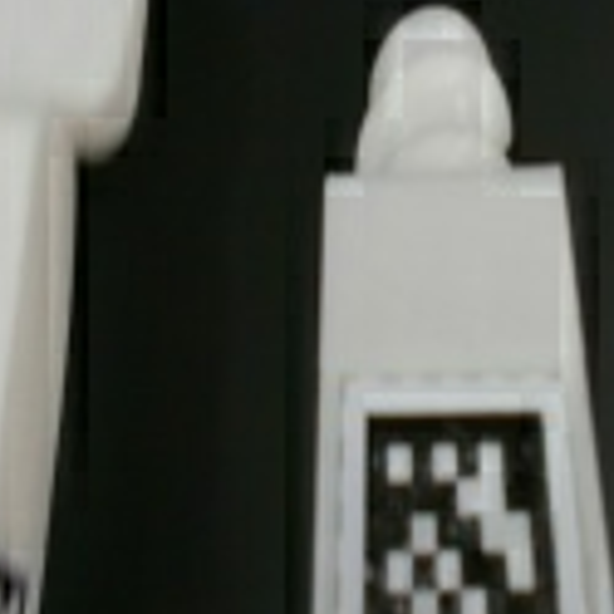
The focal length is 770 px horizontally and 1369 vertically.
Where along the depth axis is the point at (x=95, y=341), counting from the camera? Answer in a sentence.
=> Along the camera's viewing axis, the point at (x=95, y=341) is 0.195 meters out.
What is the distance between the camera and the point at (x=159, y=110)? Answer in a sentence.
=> The distance between the camera and the point at (x=159, y=110) comes out to 0.207 meters.
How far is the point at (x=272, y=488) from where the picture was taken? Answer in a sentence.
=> The camera sees the point at (x=272, y=488) at a depth of 0.186 meters.
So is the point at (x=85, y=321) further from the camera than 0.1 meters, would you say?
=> yep
